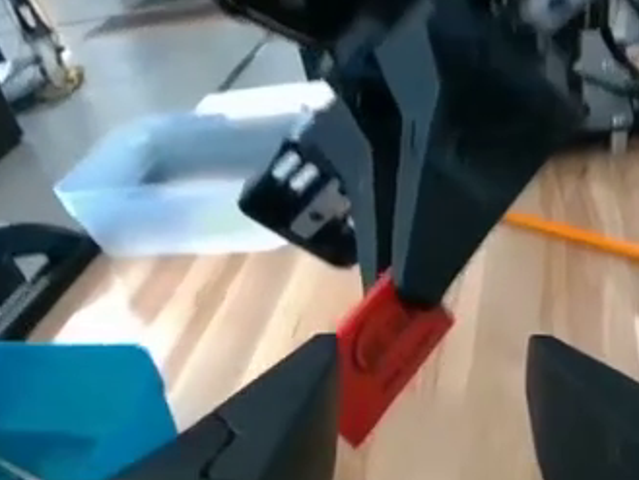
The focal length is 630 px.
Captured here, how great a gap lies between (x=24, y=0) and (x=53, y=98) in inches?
33.10

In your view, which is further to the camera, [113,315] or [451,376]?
[113,315]

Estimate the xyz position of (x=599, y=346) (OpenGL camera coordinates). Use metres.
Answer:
(0.152, -0.058, -0.325)

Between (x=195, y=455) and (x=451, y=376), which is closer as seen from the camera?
(x=195, y=455)

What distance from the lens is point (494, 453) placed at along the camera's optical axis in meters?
0.293

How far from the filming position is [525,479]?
278mm

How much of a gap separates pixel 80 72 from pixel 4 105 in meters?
0.861

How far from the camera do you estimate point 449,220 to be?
0.460ft

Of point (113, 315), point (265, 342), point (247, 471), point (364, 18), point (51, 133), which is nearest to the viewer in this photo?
point (247, 471)

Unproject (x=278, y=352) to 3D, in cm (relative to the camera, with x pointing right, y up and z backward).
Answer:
(-2.4, -7.0, -39.2)

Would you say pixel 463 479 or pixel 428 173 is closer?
pixel 428 173

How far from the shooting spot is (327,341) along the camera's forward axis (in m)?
0.101

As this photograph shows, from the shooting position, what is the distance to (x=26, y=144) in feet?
11.159

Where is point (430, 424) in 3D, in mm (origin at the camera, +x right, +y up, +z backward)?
(57, -95, -317)

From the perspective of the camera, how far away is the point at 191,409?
0.374 meters

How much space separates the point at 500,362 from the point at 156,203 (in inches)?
11.08

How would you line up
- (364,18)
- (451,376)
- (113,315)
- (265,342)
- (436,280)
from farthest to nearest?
(113,315) → (265,342) → (451,376) → (364,18) → (436,280)

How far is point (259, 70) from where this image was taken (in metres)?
3.379

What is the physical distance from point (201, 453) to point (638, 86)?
510 millimetres

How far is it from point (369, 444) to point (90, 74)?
4.194 m

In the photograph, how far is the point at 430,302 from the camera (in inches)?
5.43

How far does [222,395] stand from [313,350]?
29.5 centimetres

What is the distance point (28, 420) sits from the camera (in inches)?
15.39
